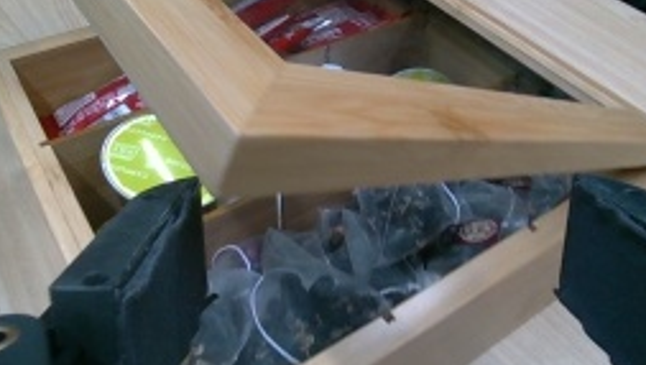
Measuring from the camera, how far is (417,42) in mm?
313

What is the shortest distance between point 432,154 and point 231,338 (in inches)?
3.69

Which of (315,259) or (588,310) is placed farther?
(315,259)

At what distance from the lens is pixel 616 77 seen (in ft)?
1.32

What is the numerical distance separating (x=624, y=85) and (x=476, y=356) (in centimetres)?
26.1

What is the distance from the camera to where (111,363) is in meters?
0.07

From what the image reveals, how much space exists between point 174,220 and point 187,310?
0.01 m

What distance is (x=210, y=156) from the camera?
0.295 feet

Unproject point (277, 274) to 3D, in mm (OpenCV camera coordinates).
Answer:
(-16, 32, 195)

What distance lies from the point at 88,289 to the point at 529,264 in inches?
6.74

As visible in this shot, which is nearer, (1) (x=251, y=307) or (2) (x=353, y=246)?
(1) (x=251, y=307)

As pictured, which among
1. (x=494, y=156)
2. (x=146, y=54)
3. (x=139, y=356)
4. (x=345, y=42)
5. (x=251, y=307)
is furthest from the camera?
(x=345, y=42)

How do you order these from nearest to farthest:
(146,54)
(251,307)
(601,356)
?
(146,54), (251,307), (601,356)

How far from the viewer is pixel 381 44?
11.93 inches

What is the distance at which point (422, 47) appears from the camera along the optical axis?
0.32 m

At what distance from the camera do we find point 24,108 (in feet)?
0.80

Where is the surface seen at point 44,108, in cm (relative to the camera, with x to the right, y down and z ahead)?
(-14.5, -3.9, 29.1)

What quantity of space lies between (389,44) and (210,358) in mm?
198

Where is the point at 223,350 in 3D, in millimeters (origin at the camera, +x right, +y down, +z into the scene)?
(-32, 54, 179)

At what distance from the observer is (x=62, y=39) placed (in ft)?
0.91

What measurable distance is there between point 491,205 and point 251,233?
101mm

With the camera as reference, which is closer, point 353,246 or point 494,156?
point 494,156

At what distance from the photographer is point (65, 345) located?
6.6cm
